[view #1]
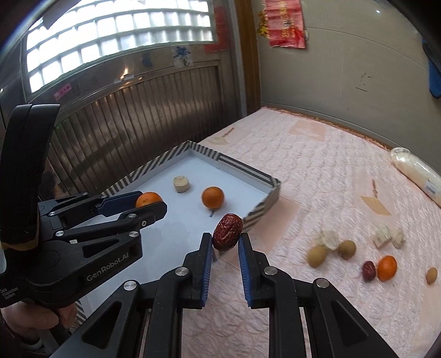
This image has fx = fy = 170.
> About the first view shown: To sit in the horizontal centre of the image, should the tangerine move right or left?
Right.
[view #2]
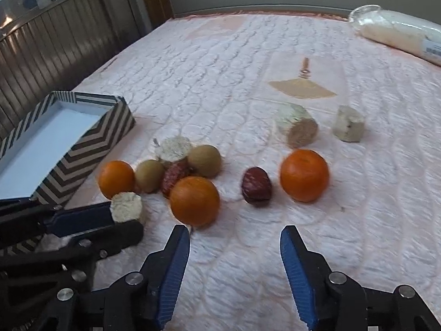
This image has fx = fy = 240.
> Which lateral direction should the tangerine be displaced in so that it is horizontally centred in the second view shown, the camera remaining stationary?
Left.
